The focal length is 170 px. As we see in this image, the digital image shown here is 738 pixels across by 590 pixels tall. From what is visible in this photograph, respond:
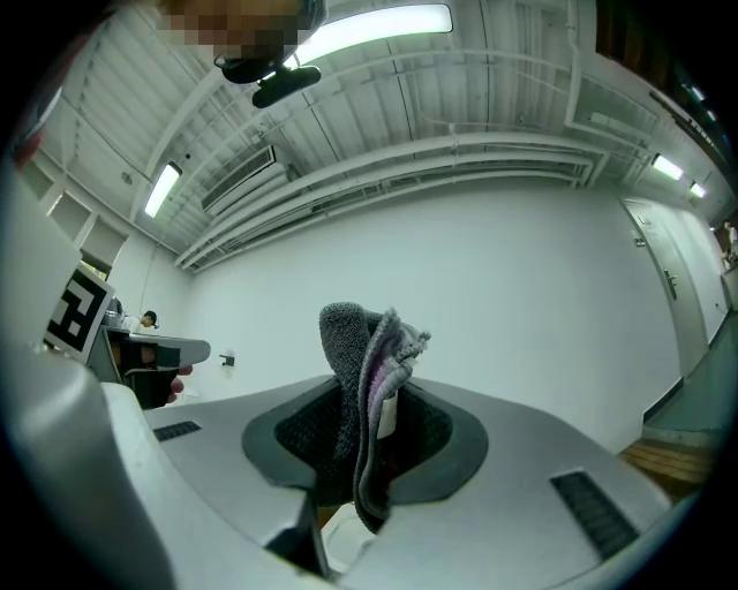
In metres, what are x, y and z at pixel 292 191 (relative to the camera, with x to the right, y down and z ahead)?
(-0.712, -0.912, 1.375)

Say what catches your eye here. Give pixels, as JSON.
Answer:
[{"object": "folded grey cloth", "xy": [359, 391]}]

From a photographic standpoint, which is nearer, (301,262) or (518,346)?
(518,346)

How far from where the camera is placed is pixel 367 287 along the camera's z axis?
1281 mm

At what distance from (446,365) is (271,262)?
1.930 meters

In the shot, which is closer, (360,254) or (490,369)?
(490,369)

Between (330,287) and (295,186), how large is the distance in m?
0.960

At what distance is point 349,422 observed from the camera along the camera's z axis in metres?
0.087

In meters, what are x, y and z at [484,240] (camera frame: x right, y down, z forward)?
(0.871, -0.394, 1.157)

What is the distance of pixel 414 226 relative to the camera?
4.554ft

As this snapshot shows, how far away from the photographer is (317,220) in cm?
166.6

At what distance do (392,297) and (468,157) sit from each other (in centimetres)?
129.0

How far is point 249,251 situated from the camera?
2.034 metres

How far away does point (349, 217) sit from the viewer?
166.7 centimetres

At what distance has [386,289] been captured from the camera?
1.227m

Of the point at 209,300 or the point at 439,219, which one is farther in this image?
the point at 209,300

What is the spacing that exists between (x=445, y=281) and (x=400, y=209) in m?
0.834

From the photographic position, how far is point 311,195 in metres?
1.426
